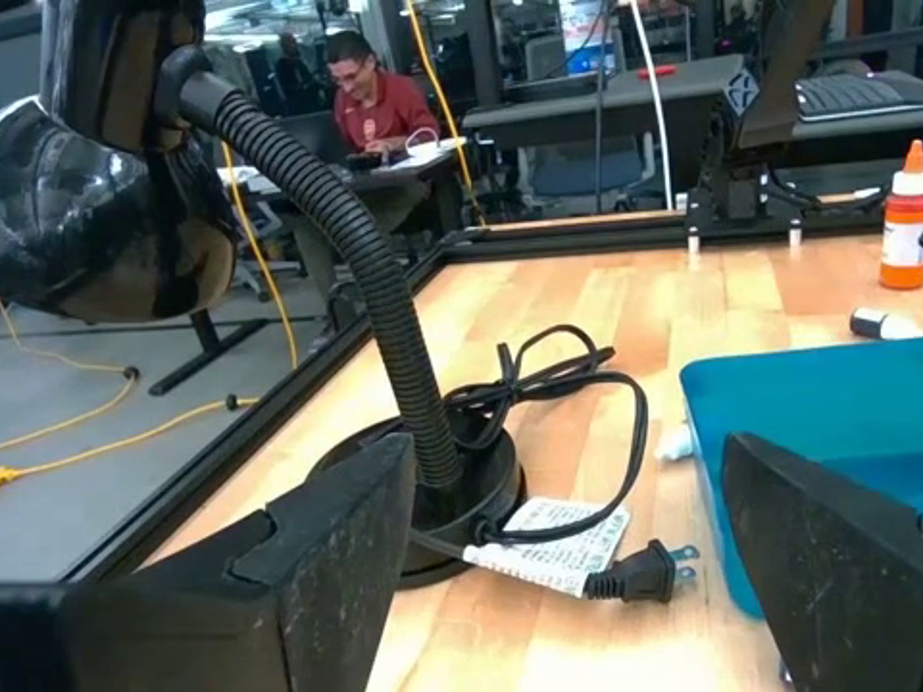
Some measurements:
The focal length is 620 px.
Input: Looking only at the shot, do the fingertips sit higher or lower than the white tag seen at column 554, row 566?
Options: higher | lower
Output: higher
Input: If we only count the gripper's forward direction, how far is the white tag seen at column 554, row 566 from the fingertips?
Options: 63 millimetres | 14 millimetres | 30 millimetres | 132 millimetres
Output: 132 millimetres
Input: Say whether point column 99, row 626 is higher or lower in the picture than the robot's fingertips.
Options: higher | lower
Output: lower
